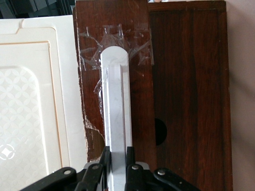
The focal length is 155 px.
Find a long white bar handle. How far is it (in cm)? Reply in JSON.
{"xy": [116, 103], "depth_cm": 13.8}
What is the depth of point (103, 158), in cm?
13.2
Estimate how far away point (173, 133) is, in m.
0.22
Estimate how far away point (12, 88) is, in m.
0.22
